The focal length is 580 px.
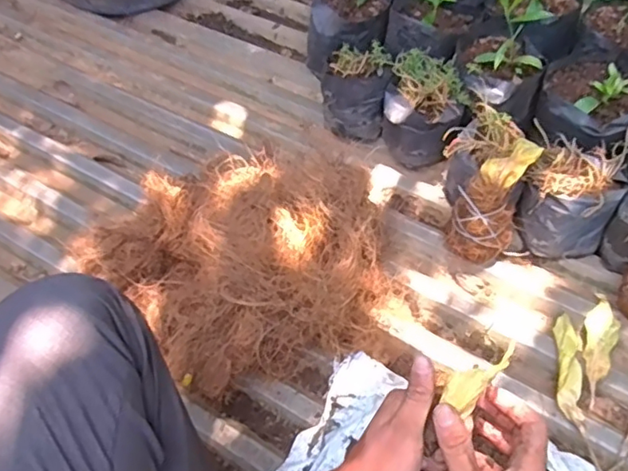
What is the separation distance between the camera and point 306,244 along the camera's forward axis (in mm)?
758

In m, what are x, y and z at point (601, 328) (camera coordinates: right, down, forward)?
(0.394, 0.128, 0.786)

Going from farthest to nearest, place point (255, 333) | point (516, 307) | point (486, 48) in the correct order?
point (486, 48), point (516, 307), point (255, 333)

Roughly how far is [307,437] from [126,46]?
0.875 meters

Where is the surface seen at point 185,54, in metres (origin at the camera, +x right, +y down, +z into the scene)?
(-0.267, -0.376, 1.212)

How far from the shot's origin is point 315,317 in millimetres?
695

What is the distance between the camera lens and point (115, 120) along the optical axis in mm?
1096

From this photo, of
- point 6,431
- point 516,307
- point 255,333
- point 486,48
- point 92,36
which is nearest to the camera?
point 6,431

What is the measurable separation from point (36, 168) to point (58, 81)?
239 mm

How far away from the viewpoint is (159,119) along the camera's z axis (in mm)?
1073

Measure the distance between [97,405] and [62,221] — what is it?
62.4 cm

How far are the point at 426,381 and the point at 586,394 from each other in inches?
17.28

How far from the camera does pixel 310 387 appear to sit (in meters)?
0.790

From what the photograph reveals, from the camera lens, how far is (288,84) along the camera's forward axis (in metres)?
1.159

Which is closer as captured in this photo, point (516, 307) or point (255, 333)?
point (255, 333)

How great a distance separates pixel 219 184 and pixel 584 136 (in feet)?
1.783

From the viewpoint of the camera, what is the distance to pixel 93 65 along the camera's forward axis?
3.927ft

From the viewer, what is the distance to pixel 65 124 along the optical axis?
1.100 meters

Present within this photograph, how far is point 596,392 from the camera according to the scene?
29.97 inches

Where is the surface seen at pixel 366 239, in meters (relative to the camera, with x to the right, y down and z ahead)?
(0.071, 0.005, 0.773)

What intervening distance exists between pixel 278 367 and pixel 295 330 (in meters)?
0.056
